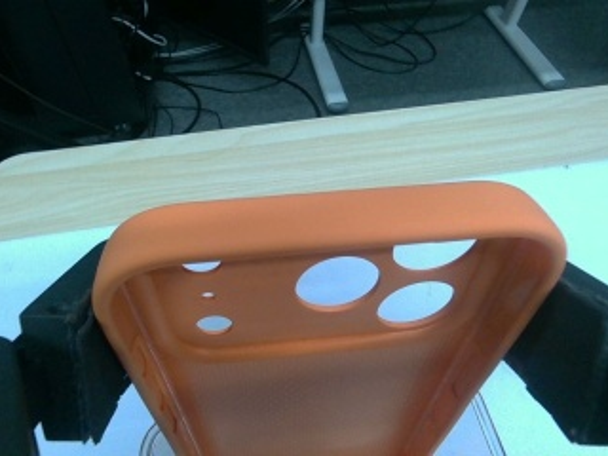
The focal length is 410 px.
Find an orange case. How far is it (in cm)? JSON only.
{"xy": [318, 380], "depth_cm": 9.2}
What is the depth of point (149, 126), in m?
1.27
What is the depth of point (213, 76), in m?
1.42
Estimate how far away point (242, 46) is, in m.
1.28
